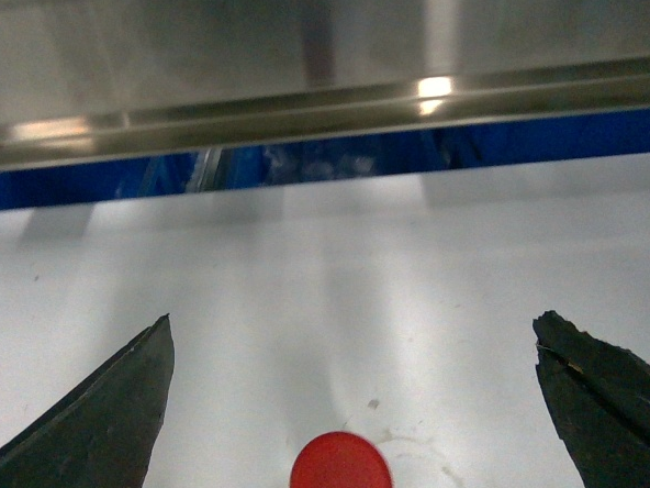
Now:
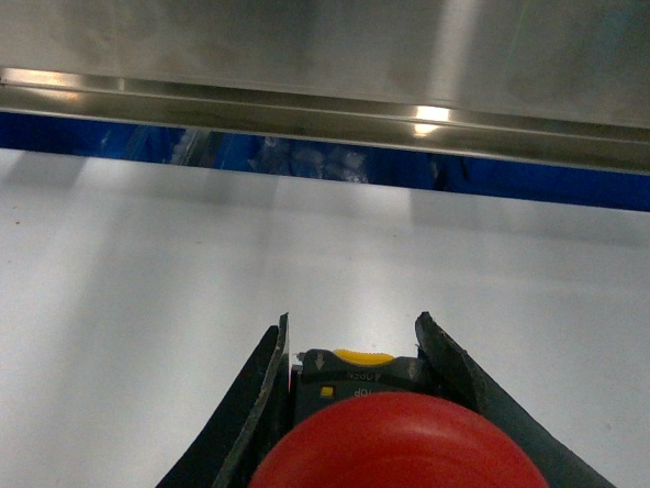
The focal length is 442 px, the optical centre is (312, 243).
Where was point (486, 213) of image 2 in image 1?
[504, 183]
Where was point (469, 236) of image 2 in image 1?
[490, 210]
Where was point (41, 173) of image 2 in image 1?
[52, 226]
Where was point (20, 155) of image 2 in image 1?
[32, 213]
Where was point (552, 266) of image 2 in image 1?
[585, 224]
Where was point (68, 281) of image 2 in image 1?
[92, 327]
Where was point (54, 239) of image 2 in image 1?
[72, 287]
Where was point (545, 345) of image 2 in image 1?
[594, 308]
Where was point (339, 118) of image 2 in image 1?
[330, 111]
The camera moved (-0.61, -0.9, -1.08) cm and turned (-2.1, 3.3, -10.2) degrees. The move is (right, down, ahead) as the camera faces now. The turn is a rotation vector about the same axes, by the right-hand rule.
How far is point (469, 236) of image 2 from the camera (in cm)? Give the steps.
Match in image 1: (490, 210)
Lens distortion: small
Corrected for the turn = (490, 210) rotated by (2.1, -3.3, 10.2) degrees = (466, 224)
Parallax in y = 224 - 236 = -12 px
Pixels from centre = 224 - 243 = -19 px
Depth = (focal length · move down - pixels from centre · move ahead) / parallax = (442 · (-0.9) - (-19) · (-1.08)) / (-12) = (-397.8 - 20.52) / (-12) = -418.32 / (-12) = 34.9 cm
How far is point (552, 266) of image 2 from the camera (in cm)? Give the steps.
Match in image 1: (585, 224)
Lens distortion: small
Corrected for the turn = (585, 224) rotated by (2.1, -3.3, 10.2) degrees = (552, 254)
Parallax in y = 254 - 266 = -12 px
Pixels from centre = 254 - 243 = 11 px
Depth = (focal length · move down - pixels from centre · move ahead) / parallax = (442 · (-0.9) - 11 · (-1.08)) / (-12) = (-397.8 - (-11.88)) / (-12) = -385.92 / (-12) = 32.2 cm
